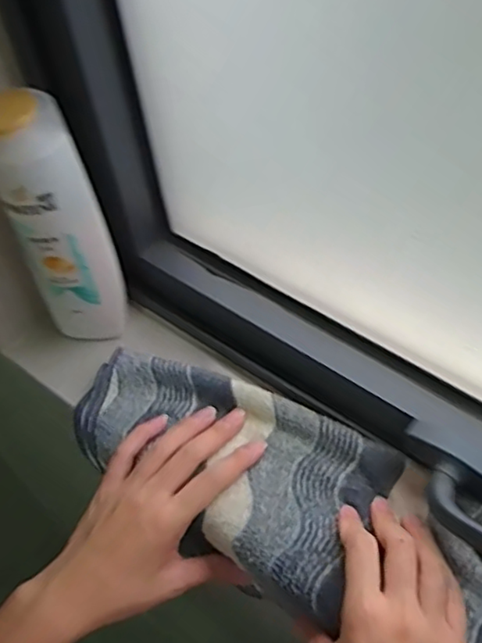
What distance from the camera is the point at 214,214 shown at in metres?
0.570

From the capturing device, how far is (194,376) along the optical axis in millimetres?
489

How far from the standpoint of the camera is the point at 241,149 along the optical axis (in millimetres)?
551

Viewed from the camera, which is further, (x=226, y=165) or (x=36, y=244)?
(x=226, y=165)

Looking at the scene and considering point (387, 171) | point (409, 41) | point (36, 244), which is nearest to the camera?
point (36, 244)

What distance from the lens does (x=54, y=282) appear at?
49.1 centimetres

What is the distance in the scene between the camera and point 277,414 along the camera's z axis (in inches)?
18.35

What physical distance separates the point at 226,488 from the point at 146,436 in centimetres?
7.5

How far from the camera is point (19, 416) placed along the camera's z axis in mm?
1260

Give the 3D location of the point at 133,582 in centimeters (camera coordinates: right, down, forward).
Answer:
(-7.0, 17.3, 41.2)

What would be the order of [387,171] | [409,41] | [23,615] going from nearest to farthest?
[23,615] → [409,41] → [387,171]

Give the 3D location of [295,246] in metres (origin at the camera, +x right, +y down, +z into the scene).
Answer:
(0.055, -0.074, 0.611)

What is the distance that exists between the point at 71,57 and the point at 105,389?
0.788 ft

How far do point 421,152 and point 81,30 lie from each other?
32.9 cm

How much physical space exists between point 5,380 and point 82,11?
95.5 cm

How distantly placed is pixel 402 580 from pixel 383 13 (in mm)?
445

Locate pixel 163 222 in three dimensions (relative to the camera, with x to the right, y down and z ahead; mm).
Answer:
(-65, -85, 541)

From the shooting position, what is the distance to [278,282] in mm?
620

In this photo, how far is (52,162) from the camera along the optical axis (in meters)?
0.417

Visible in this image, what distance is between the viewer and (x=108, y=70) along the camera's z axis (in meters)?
0.437

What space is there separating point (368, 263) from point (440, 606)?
356 millimetres

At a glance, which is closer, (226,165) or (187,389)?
(187,389)

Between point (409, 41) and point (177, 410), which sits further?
point (409, 41)
